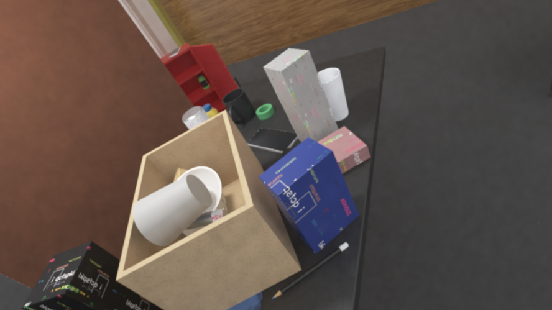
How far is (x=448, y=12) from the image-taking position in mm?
2257

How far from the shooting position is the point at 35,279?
77.6cm

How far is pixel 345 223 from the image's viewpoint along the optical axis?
481mm

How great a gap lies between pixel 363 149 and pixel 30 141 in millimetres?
875

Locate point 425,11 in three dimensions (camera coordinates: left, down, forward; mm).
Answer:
(-1253, -1203, 2429)

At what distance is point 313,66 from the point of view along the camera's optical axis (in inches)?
22.60

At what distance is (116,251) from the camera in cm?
97.0

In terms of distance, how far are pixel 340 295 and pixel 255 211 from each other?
178 mm

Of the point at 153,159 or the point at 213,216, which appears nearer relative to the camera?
the point at 213,216

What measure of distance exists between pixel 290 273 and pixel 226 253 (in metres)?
0.123

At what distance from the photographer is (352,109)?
0.717 meters

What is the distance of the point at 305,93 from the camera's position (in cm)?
58.7

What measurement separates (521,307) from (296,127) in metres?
0.847

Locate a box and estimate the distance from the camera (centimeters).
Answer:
(301, 94), 58.3 centimeters

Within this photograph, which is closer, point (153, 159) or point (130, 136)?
point (153, 159)

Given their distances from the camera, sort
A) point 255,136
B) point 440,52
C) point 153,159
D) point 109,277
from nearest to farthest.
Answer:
point 109,277, point 153,159, point 255,136, point 440,52

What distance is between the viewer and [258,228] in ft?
1.264

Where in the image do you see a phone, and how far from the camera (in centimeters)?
(273, 140), 74.9 centimeters

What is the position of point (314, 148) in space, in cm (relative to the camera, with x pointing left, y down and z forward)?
(-5.6, -1.0, 42.0)
